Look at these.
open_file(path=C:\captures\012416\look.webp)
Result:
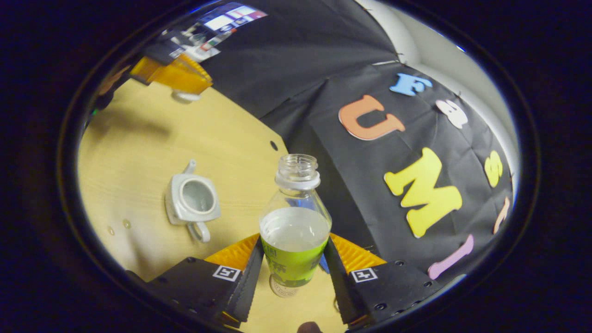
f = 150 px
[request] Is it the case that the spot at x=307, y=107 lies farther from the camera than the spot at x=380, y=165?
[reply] yes
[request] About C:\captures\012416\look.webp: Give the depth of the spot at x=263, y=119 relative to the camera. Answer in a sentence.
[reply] Measured from the camera, the spot at x=263, y=119 is 985 mm away.
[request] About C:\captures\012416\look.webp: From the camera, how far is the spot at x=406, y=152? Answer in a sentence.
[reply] The spot at x=406, y=152 lies at roughly 543 mm from the camera.
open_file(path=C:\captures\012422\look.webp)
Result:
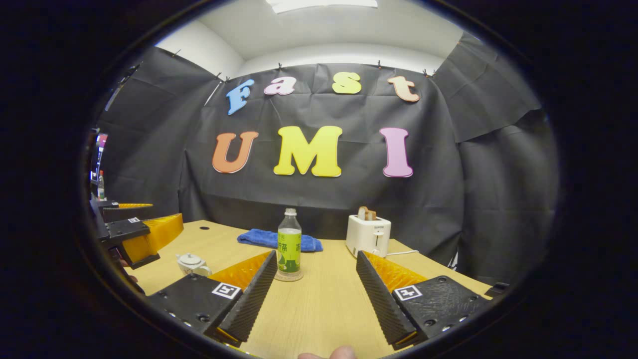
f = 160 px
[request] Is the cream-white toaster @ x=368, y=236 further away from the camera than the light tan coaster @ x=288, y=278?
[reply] yes
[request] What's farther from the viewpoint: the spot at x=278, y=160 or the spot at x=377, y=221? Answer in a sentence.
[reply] In terms of distance to the camera, between the spot at x=278, y=160 and the spot at x=377, y=221 the larger belongs to the spot at x=278, y=160.
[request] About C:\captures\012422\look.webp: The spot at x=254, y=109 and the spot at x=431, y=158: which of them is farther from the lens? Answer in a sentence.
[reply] Checking the spot at x=254, y=109 against the spot at x=431, y=158, the farther from the camera turns out to be the spot at x=254, y=109.
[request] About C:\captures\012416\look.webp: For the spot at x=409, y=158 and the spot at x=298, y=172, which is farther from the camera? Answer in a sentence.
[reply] Seen from the camera, of the spot at x=409, y=158 and the spot at x=298, y=172 the further one is the spot at x=409, y=158.
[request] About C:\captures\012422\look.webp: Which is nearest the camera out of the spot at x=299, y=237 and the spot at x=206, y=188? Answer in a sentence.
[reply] The nearer to the camera, of the spot at x=299, y=237 and the spot at x=206, y=188, is the spot at x=299, y=237.
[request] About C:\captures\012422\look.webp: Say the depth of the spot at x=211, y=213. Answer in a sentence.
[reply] The z-distance from the camera to the spot at x=211, y=213 is 838 mm.
